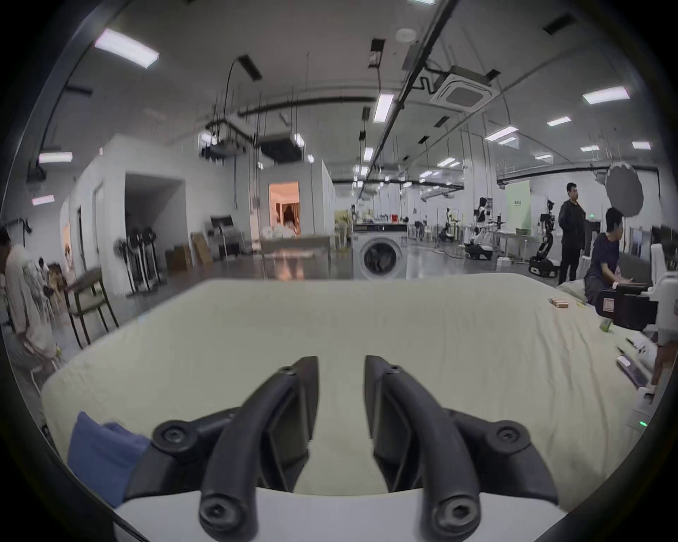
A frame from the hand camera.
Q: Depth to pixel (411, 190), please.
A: Relative to the camera, pixel (411, 190) sits at a depth of 7.29 m.
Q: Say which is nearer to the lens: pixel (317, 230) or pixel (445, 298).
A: Out of pixel (317, 230) and pixel (445, 298), closest to the camera is pixel (445, 298).
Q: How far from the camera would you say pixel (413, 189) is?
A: In this image, the depth of pixel (413, 189) is roughly 7.27 m.
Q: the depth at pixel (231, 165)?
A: The image puts pixel (231, 165) at a depth of 5.63 m.
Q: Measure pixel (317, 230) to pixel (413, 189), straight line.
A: A straight line from pixel (317, 230) to pixel (413, 189) would be 4.21 m long.
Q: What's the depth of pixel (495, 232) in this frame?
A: The camera sees pixel (495, 232) at a depth of 4.00 m.
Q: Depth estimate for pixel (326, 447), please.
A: The distance between the lens and pixel (326, 447) is 0.22 m.
